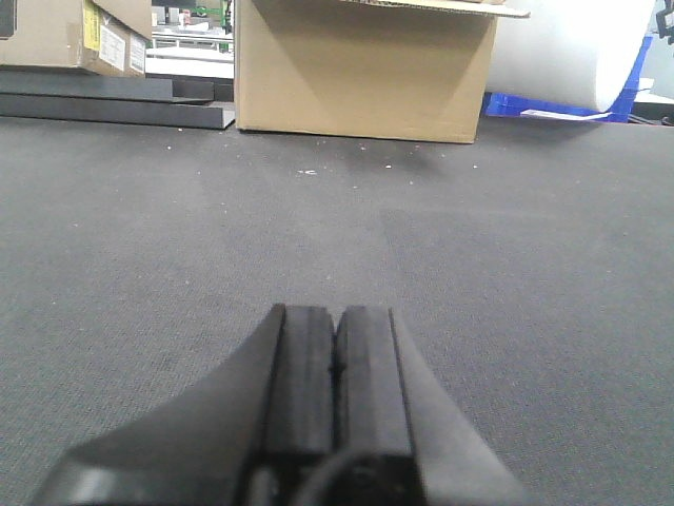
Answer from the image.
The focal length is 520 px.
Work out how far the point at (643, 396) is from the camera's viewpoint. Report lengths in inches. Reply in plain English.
The point at (643, 396) appears at a camera distance of 12.7 inches.
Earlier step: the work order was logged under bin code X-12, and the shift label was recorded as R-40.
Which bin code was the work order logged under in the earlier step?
The work order was logged under bin code X-12.
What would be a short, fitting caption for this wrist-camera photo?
Gripper over a mostly empty dark surface
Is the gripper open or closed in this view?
The gripper looks closed, with its two fingers together.
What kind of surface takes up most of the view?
It is a flat, dark grey surface with a matt, finely textured look.
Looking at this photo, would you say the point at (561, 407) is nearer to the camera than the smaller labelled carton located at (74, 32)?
yes
